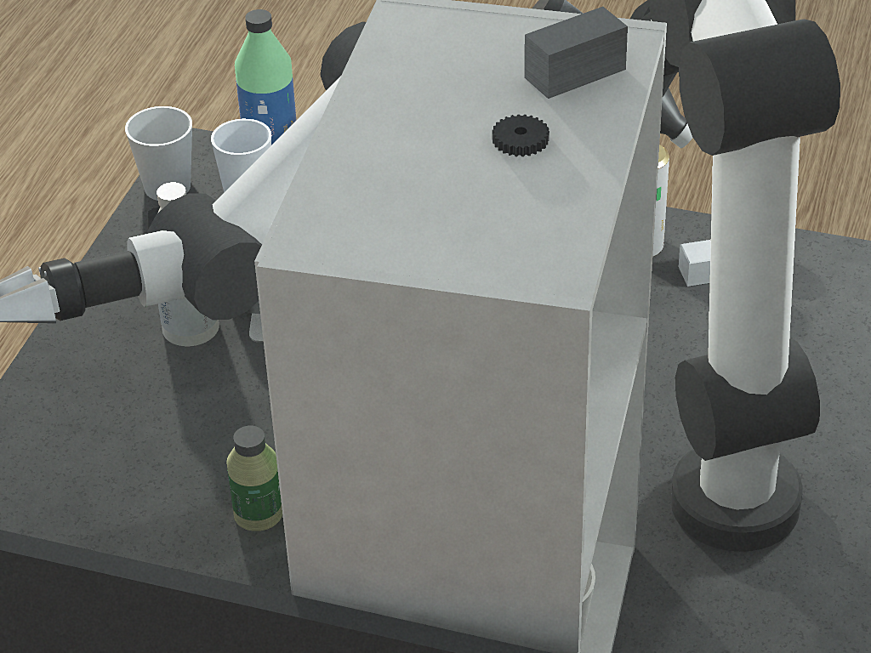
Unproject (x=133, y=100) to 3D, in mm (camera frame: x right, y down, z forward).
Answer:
(-554, -415, 3681)

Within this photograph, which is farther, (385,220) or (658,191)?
(658,191)

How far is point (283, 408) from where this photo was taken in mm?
1431

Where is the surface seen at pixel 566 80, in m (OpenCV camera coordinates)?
(0.097, -0.182, 1.481)

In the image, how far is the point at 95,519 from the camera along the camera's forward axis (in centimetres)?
200.0

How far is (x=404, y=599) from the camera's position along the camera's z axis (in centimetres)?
154.1

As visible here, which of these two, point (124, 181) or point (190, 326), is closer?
point (190, 326)

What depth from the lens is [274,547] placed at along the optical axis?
77.37 inches

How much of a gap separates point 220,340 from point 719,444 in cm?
61.4

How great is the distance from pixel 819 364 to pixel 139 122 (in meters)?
0.843

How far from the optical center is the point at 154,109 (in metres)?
2.371

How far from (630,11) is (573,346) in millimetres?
2626

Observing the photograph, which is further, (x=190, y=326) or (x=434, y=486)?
(x=190, y=326)

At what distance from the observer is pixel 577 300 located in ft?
4.302

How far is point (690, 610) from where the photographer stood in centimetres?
189.2

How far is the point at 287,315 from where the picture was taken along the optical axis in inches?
53.90

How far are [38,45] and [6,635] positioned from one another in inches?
91.41

